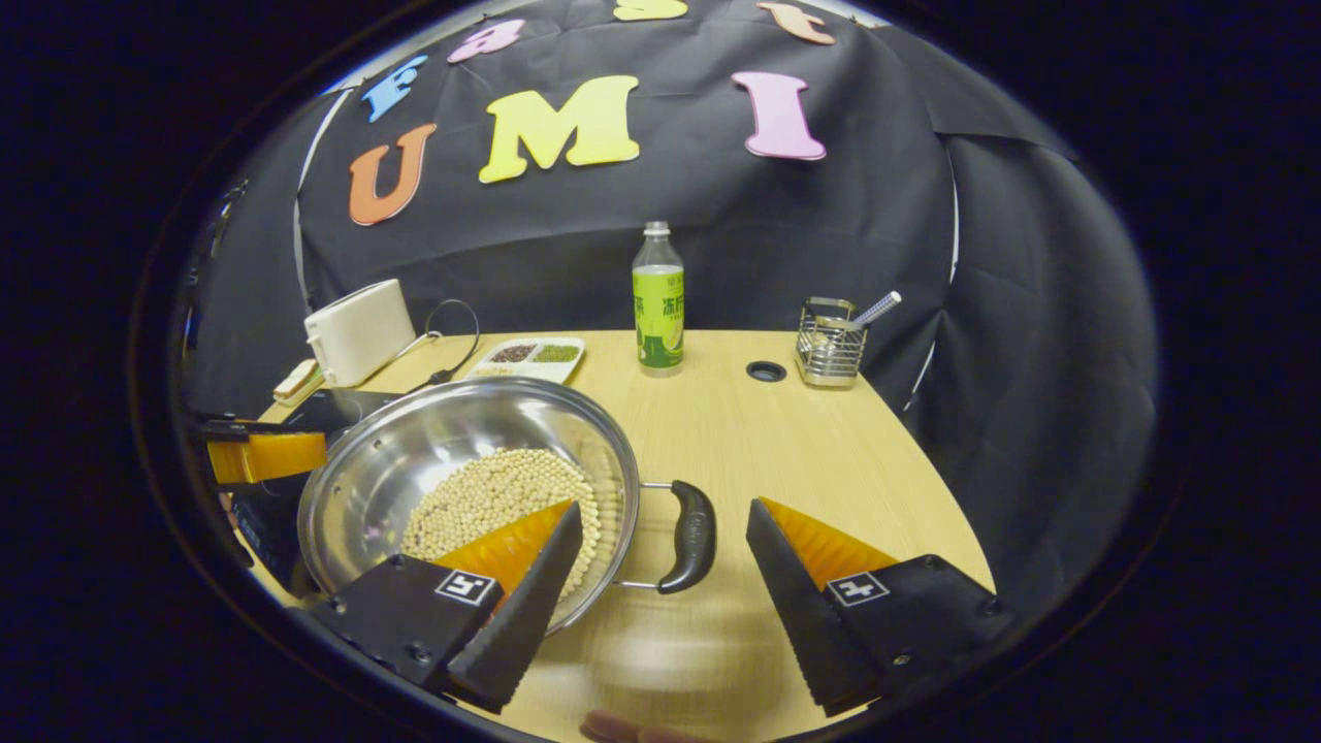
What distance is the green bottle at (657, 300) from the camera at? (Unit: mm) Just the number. 382
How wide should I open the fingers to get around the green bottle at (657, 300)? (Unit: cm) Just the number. 6.2
